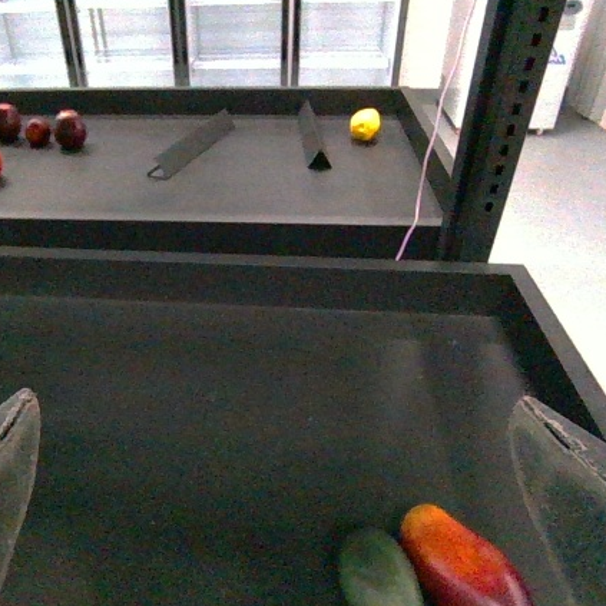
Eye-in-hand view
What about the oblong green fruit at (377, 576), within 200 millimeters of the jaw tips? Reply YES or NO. NO.
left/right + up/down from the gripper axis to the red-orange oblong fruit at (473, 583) Right: 183 millimeters, then down: 350 millimeters.
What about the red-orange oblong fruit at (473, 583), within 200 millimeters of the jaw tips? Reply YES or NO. NO.
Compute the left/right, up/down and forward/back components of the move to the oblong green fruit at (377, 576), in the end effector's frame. Right: 110 millimeters, then down: 351 millimeters, then forward: 196 millimeters.
